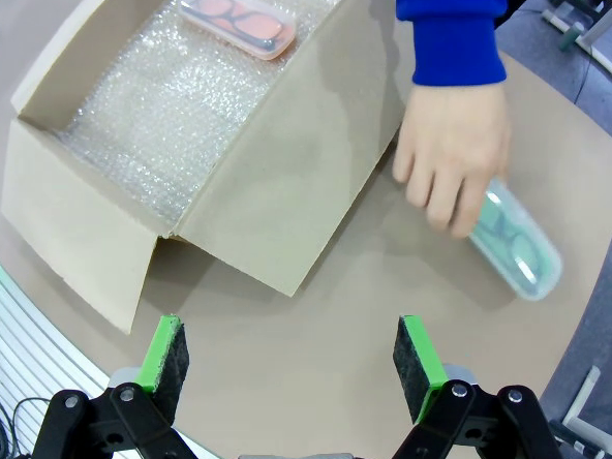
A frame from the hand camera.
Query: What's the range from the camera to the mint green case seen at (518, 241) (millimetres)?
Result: 301 mm from the camera.
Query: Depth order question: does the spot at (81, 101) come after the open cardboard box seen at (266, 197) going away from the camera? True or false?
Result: true
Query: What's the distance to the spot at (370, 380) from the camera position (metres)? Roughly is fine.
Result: Close to 0.36 m.
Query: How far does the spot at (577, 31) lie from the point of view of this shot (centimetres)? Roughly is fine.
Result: I'd say 115 cm.
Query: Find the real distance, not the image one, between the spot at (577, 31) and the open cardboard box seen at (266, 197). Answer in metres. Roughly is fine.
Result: About 1.69 m, straight-line.
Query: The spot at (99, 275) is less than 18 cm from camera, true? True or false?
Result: false
